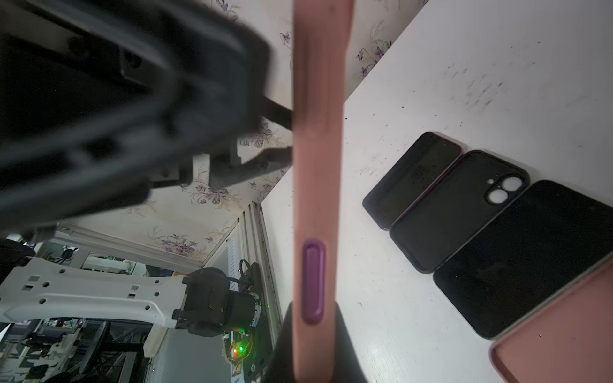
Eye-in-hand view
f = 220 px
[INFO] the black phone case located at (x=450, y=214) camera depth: 26.0 cm
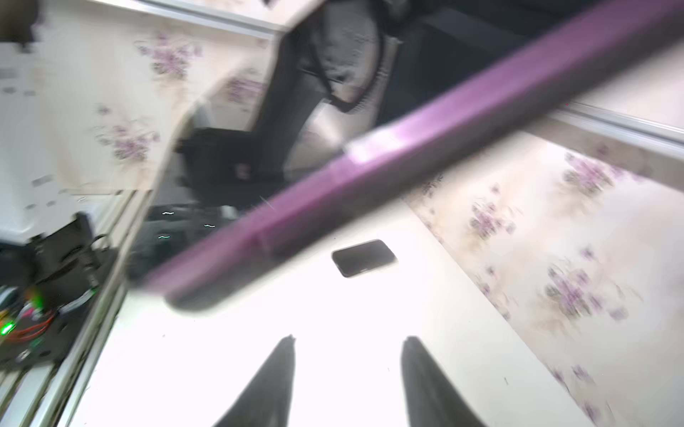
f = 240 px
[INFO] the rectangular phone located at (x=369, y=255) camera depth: 57.9 cm
